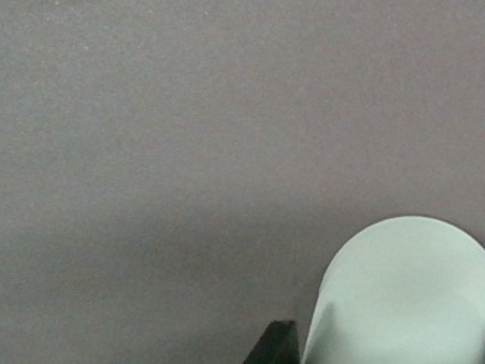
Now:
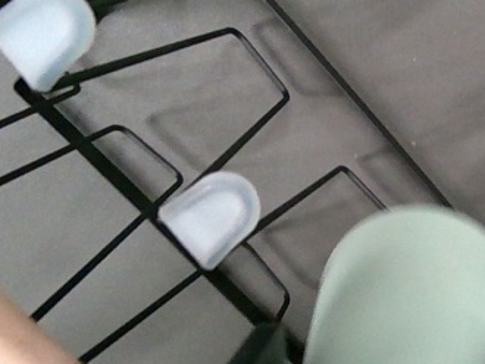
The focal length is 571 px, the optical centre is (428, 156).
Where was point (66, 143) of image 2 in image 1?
out of view
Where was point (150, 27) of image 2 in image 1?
out of view
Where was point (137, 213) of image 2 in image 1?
out of view
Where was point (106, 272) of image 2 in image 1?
out of view
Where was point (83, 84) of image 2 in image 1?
out of view
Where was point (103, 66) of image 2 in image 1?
out of view
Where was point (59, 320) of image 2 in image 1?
out of view
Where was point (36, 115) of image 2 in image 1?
out of view
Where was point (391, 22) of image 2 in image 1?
out of view
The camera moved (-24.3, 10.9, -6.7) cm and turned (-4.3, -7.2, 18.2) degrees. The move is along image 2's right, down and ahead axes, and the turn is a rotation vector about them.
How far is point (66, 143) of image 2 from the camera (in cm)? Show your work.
In image 1: out of view, so can't triangulate
Estimated depth ≈ 30.4 cm
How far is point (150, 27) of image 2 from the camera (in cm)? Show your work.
In image 1: out of view, so can't triangulate
Estimated depth ≈ 28.7 cm
